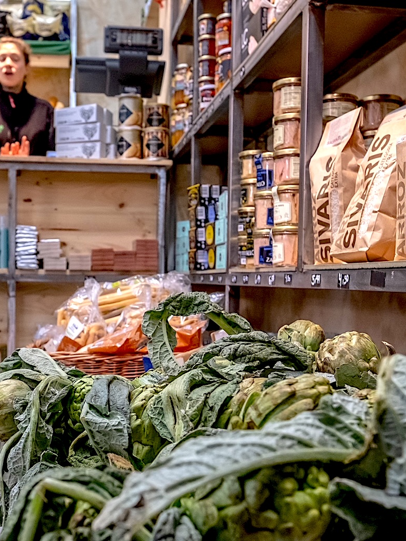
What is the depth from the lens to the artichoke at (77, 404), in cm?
71.8
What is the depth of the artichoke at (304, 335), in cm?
101.0
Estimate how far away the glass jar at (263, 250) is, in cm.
177.1
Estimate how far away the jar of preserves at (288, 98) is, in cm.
160.6
